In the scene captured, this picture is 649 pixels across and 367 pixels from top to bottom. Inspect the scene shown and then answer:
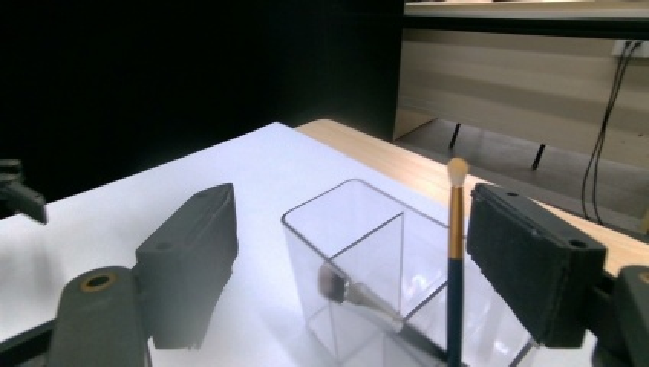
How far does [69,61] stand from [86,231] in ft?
2.539

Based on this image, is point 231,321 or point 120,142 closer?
point 231,321

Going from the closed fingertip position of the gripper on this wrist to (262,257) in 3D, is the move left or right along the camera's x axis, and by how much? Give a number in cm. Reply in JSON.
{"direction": "left", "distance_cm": 6.5}

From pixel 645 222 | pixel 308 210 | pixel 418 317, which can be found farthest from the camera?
pixel 645 222

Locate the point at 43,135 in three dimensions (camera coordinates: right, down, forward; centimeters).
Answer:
(-77.2, -13.4, 91.0)

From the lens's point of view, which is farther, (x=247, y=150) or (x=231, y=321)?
(x=247, y=150)

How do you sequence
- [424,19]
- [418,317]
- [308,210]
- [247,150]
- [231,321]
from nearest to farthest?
1. [418,317]
2. [308,210]
3. [231,321]
4. [247,150]
5. [424,19]

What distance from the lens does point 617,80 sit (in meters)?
1.005

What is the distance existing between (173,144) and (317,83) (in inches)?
25.39

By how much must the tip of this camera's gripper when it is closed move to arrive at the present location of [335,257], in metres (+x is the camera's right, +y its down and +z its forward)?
(-0.002, 0.030, 0.058)

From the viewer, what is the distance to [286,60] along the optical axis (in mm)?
1333

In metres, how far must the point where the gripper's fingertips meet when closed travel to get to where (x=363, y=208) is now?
0.111

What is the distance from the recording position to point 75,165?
0.986m

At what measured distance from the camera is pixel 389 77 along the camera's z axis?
124.7 centimetres

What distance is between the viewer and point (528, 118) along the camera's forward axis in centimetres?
126.3

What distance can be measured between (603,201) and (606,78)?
53.1 cm

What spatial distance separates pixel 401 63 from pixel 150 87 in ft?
3.627

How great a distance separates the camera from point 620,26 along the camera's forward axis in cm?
69.1

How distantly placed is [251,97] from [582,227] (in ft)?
3.806

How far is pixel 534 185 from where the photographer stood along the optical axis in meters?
1.425

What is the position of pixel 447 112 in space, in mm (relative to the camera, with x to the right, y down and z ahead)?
(572, -329, 1522)

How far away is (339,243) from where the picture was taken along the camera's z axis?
0.229 meters

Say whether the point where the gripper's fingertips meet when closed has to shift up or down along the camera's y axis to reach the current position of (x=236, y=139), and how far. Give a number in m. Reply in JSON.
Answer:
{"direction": "up", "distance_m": 0.079}

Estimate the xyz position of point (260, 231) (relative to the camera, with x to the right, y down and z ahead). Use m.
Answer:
(-0.063, 0.049, 0.339)

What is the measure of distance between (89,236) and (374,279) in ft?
1.067

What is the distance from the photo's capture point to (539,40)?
1123 millimetres

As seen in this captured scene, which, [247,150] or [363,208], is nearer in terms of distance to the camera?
[363,208]
